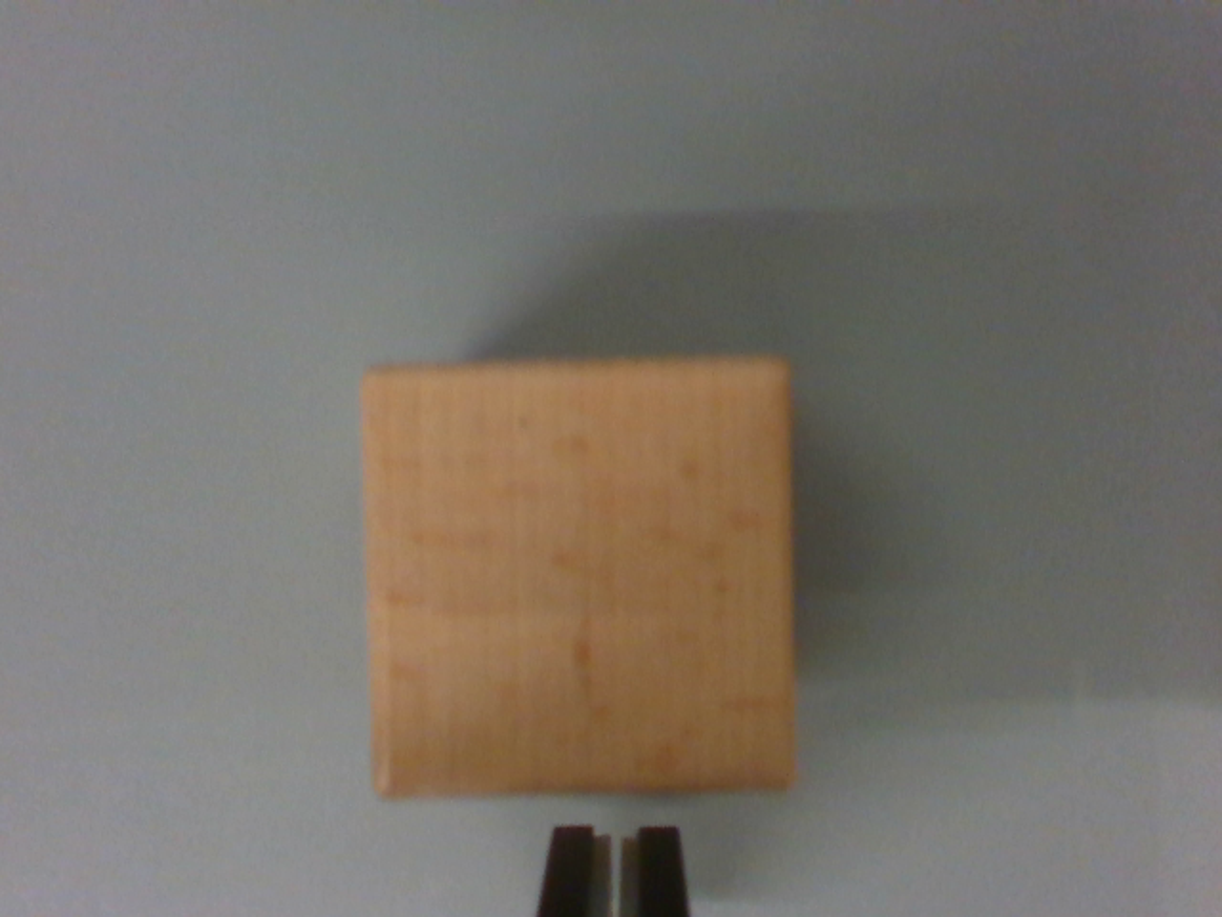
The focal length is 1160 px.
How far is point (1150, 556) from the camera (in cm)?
15.9
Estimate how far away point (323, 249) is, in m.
0.159
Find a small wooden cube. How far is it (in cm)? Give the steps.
Location: (579, 539)
Endpoints: (575, 362), (583, 790)
Size in the image = √((583 - 575)² + (790 - 362)²) = 428 px
Physical size ≈ 4.4 cm
Depth = focal length × physical size / size in the image = 1160 × 4.4 / 428 = 11.9 cm
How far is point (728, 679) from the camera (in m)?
0.119
